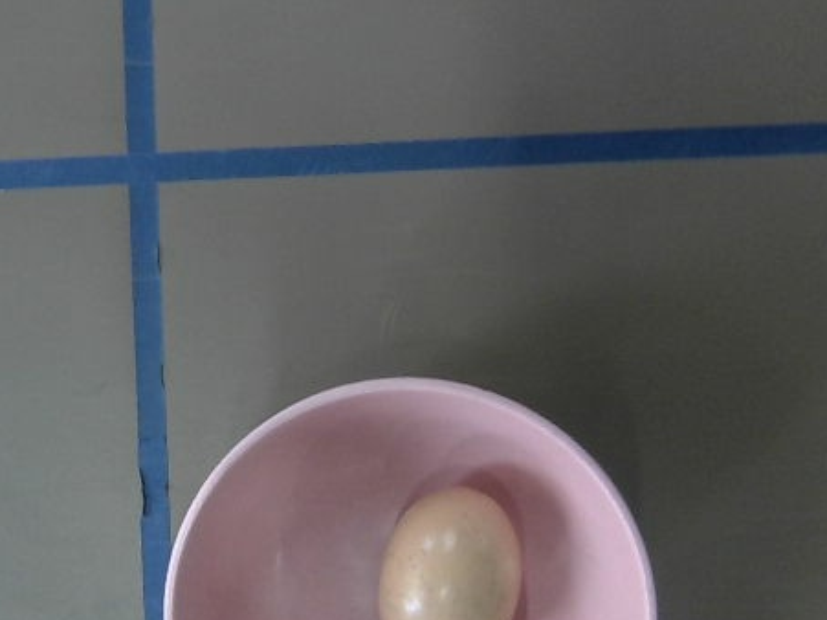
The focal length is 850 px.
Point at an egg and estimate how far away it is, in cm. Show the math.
Location: (450, 573)
Endpoints: (380, 581), (519, 581)
Apparent span = 519 - 380 = 139 px
True span ≈ 4.2 cm
Depth = focal length * true span / apparent span = 850 * 4.2 / 139 = 25.7 cm
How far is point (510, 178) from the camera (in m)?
0.277
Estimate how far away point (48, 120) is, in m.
0.287
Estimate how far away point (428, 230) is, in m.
0.280
